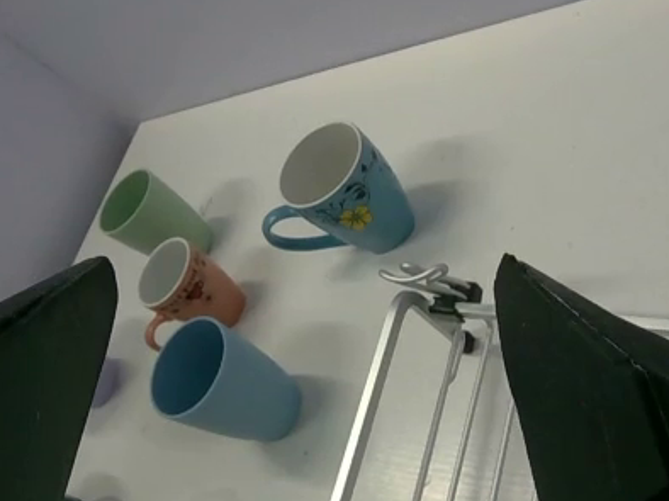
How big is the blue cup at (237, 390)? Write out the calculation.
True size ≈ 11.8 cm
Edges: (162, 353), (296, 420)
Size in the image = √((296 - 162)² + (420 - 353)²) = 150 px
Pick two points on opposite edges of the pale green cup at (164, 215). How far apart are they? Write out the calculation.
True size ≈ 6.9 cm
Edges: (135, 248), (180, 197)
Size in the image = √((180 - 135)² + (248 - 197)²) = 68 px
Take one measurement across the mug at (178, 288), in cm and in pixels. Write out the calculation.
True size ≈ 7.8 cm
Edges: (143, 301), (224, 272)
Size in the image = √((224 - 143)² + (301 - 272)²) = 86 px
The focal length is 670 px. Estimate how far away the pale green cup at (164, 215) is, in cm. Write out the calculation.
Distance from the camera = focal length · true size / size in the image = 670 · 6.9 / 68 = 68.0 cm
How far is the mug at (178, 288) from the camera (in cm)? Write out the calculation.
Distance from the camera = focal length · true size / size in the image = 670 · 7.8 / 86 = 60.8 cm
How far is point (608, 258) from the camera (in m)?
0.448
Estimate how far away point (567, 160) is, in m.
0.511
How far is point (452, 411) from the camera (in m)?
0.459
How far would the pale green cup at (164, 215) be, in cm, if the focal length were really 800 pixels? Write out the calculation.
Distance from the camera = focal length · true size / size in the image = 800 · 6.9 / 68 = 81.2 cm
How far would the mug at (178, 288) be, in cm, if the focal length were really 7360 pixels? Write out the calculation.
Distance from the camera = focal length · true size / size in the image = 7360 · 7.8 / 86 = 667.5 cm
